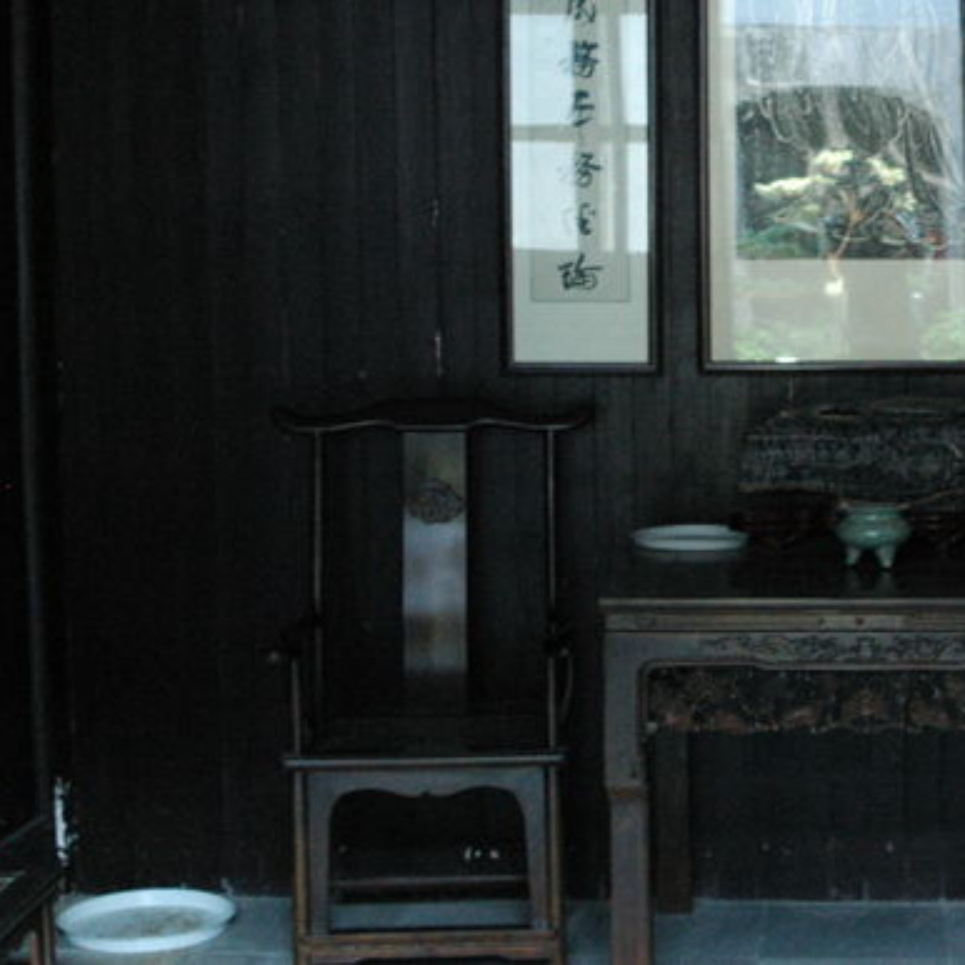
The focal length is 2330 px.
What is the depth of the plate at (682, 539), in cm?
505.9
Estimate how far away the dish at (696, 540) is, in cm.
505.9
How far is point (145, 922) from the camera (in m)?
5.13
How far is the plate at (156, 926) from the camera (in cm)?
515.9
